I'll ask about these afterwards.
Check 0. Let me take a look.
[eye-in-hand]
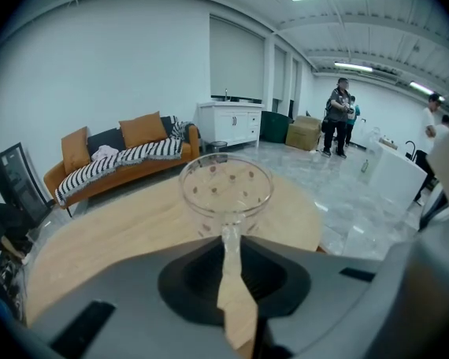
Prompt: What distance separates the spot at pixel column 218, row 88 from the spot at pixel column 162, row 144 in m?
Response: 1.54m

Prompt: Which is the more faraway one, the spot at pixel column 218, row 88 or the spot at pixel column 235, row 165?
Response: the spot at pixel column 218, row 88

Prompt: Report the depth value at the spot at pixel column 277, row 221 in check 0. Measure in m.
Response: 0.28m

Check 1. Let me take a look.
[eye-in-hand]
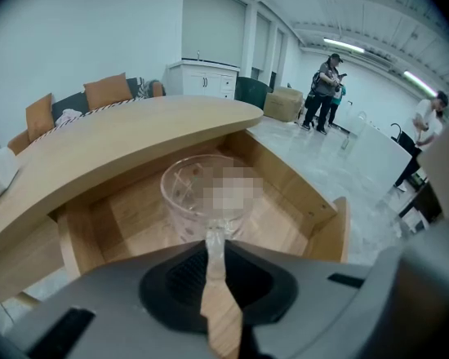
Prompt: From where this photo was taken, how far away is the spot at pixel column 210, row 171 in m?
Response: 0.15m

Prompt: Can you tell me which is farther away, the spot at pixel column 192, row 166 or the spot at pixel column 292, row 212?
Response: the spot at pixel column 292, row 212

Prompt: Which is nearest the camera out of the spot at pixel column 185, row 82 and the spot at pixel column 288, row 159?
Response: the spot at pixel column 288, row 159

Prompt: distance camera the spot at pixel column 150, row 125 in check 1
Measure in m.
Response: 0.15m

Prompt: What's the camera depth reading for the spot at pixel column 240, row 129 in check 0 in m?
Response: 1.80m

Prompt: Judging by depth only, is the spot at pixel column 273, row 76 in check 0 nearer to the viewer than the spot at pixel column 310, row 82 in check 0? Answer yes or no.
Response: yes

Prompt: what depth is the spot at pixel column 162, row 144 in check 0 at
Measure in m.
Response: 1.19m

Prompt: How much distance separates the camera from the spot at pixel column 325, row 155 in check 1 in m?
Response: 1.29m

